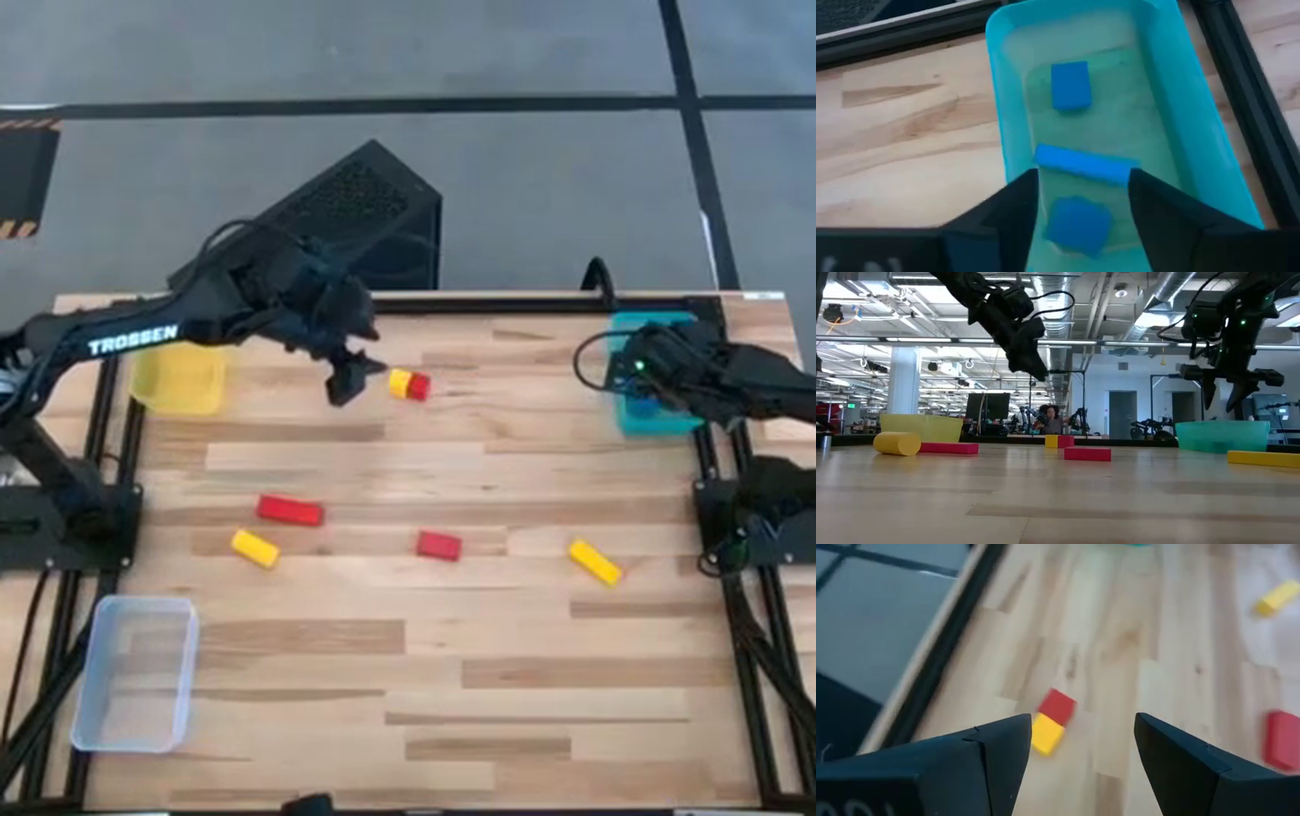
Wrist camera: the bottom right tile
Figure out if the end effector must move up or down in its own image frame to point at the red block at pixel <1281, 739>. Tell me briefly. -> Down from the camera's view.
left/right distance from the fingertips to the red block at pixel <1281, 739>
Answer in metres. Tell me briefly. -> Around 0.226 m right.
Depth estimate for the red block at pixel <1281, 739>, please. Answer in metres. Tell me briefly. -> Depth: 0.259 m.
